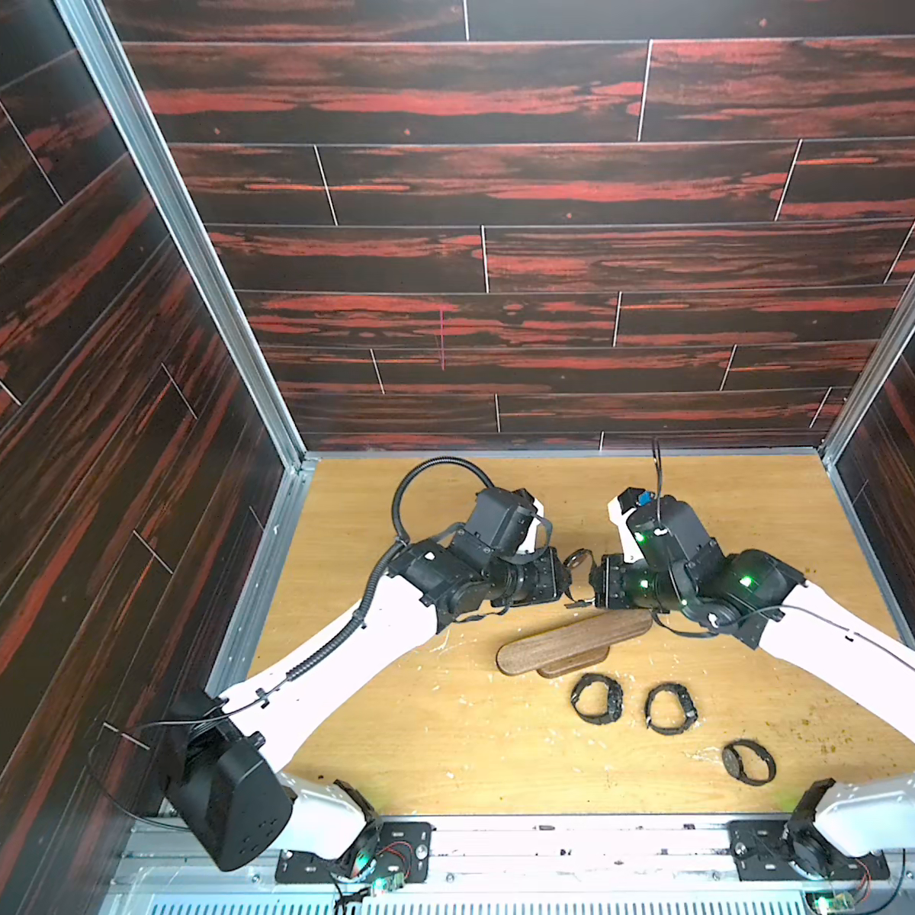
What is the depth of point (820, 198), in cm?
82.9
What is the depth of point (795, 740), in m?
0.852
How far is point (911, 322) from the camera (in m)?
0.979
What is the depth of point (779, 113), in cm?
74.9
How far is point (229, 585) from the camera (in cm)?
102.1
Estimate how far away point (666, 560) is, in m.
0.567
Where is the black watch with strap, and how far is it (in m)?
(691, 714), 0.838 m
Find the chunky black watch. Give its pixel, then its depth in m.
(614, 707), 0.840 m
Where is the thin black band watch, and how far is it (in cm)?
(733, 762), 80.8 cm
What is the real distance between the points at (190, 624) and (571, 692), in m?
0.625
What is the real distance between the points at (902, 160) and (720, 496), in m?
0.607
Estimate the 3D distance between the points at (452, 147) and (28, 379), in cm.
59.4
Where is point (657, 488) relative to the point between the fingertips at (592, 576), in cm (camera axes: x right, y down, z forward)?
6.9, -11.6, -9.2
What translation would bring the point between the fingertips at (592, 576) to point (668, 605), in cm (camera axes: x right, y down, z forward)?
6.5, 1.2, -16.2
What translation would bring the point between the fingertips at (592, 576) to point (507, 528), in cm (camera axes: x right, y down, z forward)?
-10.7, -7.1, -17.0
